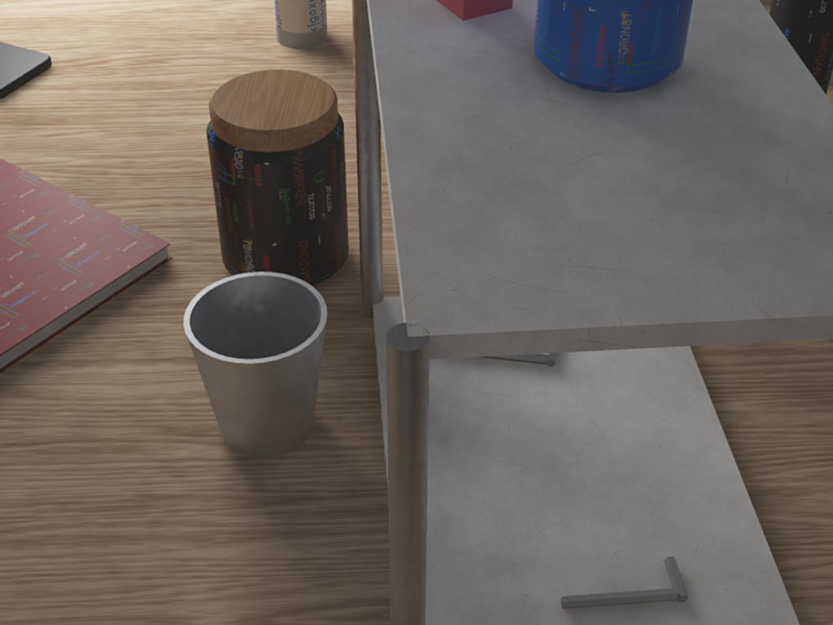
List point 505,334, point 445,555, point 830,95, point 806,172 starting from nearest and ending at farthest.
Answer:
1. point 505,334
2. point 806,172
3. point 445,555
4. point 830,95

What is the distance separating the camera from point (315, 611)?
56.4cm

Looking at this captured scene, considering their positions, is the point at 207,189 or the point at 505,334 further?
the point at 207,189

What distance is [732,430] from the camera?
2.162 feet

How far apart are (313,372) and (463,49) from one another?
19.0 centimetres

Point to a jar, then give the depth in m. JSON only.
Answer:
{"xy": [279, 175], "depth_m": 0.691}

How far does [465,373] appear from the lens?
26.76 inches

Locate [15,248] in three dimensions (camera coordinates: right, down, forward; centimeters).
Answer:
(-26.0, -4.1, 76.7)

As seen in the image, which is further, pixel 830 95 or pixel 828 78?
pixel 830 95

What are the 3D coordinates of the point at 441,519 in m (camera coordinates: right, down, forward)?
(0.013, 0.104, 0.596)

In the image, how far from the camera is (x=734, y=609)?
1.818 ft

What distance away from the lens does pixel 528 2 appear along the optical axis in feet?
1.828

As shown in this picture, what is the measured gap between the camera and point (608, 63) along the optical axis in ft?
1.562

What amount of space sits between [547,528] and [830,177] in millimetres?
236

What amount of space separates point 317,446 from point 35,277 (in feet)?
0.754

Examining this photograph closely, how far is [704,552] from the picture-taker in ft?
1.904

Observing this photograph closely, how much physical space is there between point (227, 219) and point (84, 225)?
0.121m

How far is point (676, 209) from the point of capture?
0.426 m
